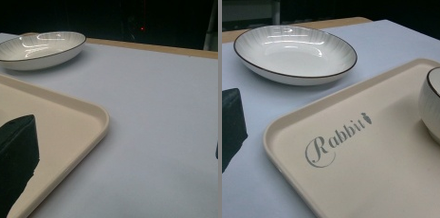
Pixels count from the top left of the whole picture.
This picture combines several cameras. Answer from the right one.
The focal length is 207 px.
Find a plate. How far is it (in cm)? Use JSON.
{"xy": [293, 51], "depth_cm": 35.6}
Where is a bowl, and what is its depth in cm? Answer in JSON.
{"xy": [437, 100], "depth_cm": 19.4}
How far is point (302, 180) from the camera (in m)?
0.172
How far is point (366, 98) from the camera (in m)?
0.285
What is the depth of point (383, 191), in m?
0.177
